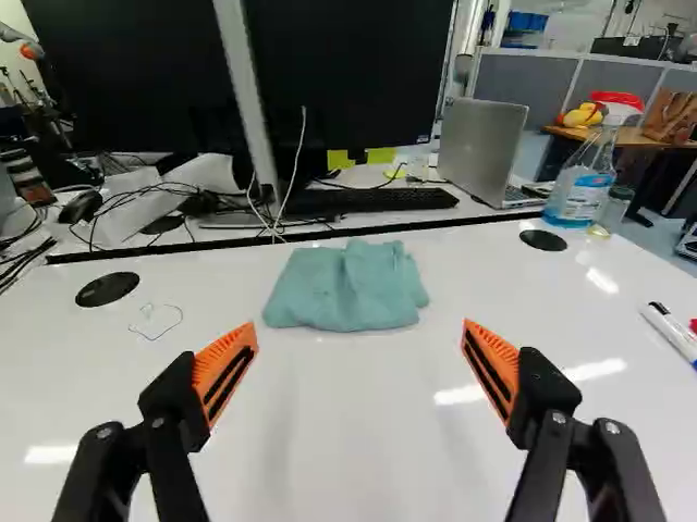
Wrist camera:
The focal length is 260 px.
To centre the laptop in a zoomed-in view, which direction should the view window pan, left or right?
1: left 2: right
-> 2: right
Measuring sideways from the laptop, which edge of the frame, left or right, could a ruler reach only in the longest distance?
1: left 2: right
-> 1: left
